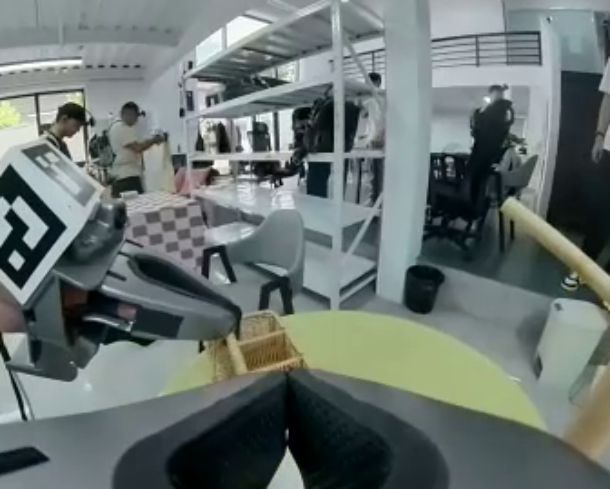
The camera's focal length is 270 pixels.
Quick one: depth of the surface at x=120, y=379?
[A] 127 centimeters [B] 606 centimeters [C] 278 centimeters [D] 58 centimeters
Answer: A
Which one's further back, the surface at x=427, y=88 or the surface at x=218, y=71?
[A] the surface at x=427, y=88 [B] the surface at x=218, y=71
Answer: B
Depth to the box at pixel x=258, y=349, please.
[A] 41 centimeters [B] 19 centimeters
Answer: A
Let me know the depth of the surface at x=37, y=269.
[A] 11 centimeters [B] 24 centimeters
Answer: A
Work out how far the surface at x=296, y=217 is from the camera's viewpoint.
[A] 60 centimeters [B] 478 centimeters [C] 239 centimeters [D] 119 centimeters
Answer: D
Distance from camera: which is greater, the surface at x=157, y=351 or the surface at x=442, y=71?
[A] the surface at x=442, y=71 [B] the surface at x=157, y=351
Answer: A
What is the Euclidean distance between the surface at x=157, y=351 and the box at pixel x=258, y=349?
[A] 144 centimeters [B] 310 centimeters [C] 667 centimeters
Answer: A
